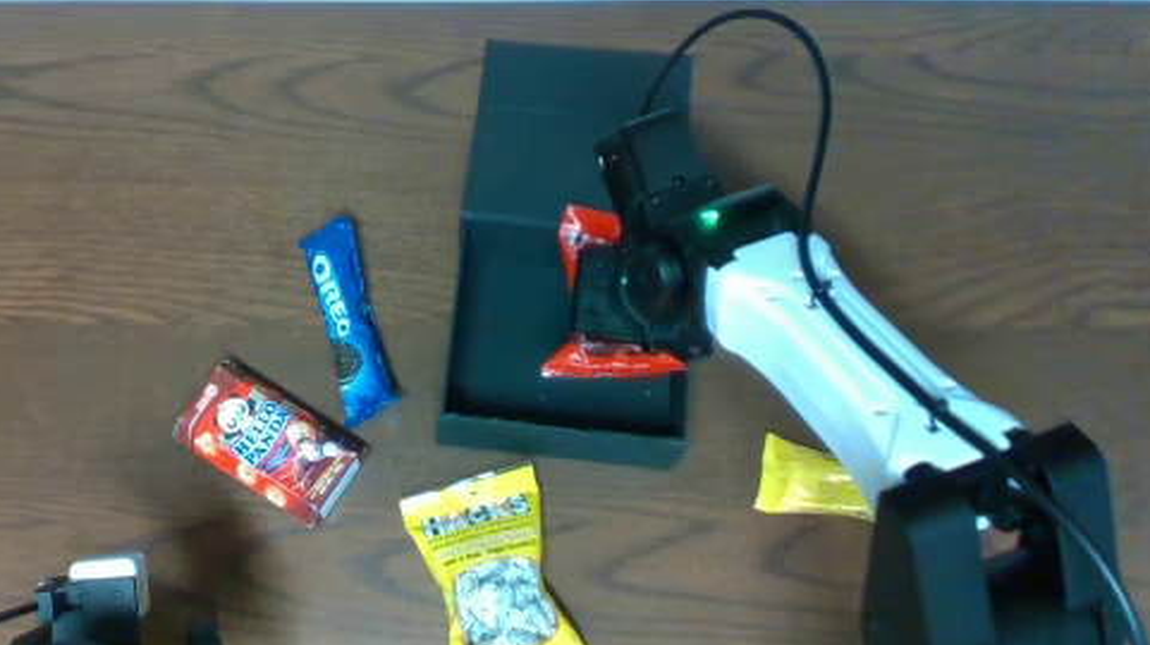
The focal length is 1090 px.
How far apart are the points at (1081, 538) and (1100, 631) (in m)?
0.05
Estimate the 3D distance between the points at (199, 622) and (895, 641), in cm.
43.1
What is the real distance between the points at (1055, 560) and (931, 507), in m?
0.09
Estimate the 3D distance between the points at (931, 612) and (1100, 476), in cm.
9.0
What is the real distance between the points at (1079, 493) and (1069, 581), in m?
0.04
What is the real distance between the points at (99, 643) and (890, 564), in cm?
40.8
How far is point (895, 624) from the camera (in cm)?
48.2
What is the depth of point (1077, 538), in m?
0.45
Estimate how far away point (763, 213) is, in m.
0.61
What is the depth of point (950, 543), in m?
0.44
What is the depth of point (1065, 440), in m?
0.46
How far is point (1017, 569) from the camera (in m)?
0.49
